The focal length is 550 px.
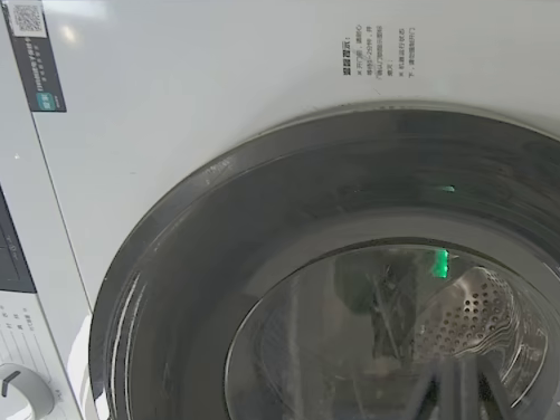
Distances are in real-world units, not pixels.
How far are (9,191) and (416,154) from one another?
0.279 meters

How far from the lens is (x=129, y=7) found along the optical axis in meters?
0.361

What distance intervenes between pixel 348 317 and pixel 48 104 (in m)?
0.248

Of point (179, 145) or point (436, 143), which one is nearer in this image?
point (436, 143)

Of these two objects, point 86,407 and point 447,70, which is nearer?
point 447,70

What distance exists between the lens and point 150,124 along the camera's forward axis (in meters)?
0.382

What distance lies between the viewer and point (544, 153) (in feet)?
0.948

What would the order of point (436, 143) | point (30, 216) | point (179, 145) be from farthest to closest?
1. point (30, 216)
2. point (179, 145)
3. point (436, 143)

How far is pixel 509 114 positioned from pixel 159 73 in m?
0.212

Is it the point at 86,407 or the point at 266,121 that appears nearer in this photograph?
the point at 266,121

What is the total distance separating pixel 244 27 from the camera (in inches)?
13.74

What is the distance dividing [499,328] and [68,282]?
332 millimetres

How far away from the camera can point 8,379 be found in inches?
19.07

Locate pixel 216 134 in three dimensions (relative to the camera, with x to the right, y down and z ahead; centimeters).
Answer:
(-3.7, -4.6, 37.6)

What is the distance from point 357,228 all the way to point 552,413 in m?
0.255

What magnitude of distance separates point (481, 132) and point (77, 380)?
0.374 metres

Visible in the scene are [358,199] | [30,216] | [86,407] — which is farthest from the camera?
[86,407]

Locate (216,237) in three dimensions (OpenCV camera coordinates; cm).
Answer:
(-3.7, 1.8, 36.4)

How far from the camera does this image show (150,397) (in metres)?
0.425

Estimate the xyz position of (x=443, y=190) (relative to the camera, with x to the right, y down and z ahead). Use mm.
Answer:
(95, -13, 321)

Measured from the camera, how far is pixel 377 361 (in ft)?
1.546

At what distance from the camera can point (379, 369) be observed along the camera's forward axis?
0.474m

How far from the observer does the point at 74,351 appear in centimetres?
47.2
